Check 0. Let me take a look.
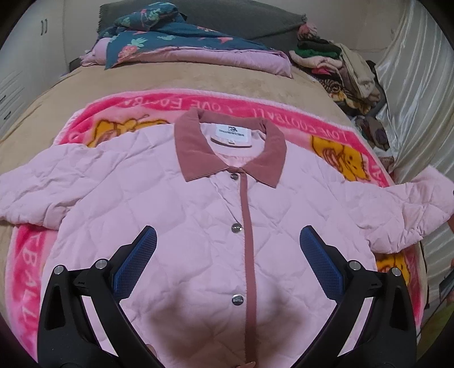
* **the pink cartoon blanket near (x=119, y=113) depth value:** 38.5 centimetres
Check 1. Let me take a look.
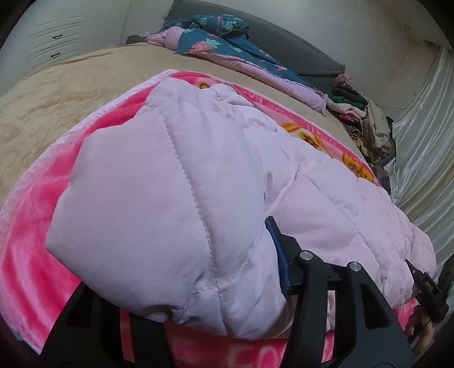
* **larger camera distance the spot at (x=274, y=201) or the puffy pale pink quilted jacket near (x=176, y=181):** The spot at (x=274, y=201)
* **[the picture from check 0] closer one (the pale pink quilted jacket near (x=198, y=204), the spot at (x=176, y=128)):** The pale pink quilted jacket near (x=198, y=204)
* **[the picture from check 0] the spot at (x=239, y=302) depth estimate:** 17.0 centimetres
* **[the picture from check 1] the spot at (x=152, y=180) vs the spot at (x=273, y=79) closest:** The spot at (x=152, y=180)
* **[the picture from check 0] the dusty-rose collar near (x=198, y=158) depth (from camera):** 29.7 centimetres
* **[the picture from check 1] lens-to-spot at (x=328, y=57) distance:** 147.8 centimetres
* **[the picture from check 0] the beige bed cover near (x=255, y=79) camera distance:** 77.6 centimetres
